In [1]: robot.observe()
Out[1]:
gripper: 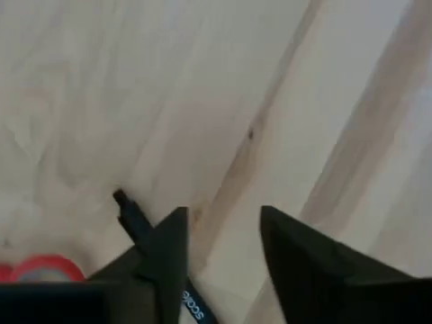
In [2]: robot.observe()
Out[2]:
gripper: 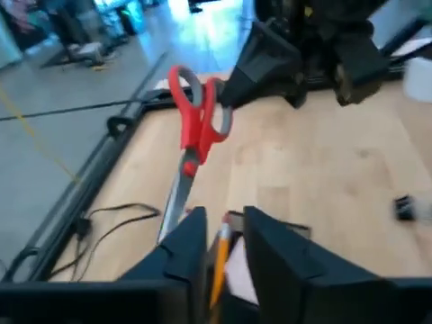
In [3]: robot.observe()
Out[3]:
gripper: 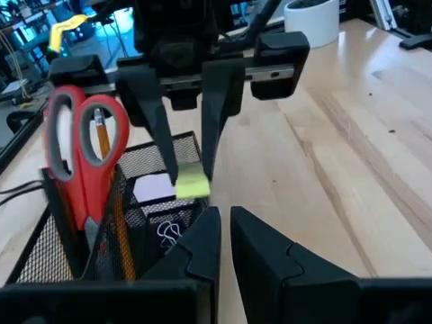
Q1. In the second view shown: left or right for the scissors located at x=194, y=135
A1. left

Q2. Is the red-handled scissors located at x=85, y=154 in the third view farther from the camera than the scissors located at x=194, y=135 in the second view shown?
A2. no

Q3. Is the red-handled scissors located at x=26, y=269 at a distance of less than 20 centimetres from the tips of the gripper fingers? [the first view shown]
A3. yes

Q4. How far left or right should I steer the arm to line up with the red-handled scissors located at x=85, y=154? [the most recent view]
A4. left: 8.3 centimetres

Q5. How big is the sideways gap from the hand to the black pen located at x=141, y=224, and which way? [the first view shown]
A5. left: 3.9 centimetres

